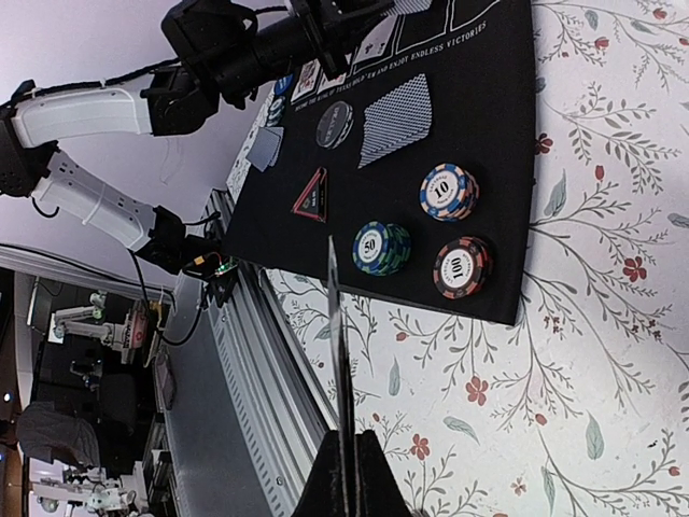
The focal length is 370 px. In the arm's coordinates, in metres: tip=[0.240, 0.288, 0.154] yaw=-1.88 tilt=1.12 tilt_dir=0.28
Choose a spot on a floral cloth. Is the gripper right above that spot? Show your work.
Floral cloth: pixel (556, 414)
Where the gripper would land: (539, 406)
Gap right in the image ≈ 0.010 m
Gap up in the image ≈ -0.005 m
Image right, in the arm's axes = (cos(yaw), sin(yaw)) = (cos(-1.88), sin(-1.88)) = (-0.304, -0.953)
Image up, in the arm's axes = (-sin(yaw), cos(yaw)) = (0.953, -0.304)
Move = gap right · image right + gap up · image up = 0.010 · (-0.304, -0.953) + (-0.005) · (0.953, -0.304) = (-0.008, -0.008) m
Target = tip + move = (0.240, 0.288) + (-0.008, -0.008) = (0.232, 0.280) m
Distance to move = √((-0.008)² + (-0.008)²) = 0.011 m
Lined up (within 0.02 m)? 0.011 < 0.02, so yes
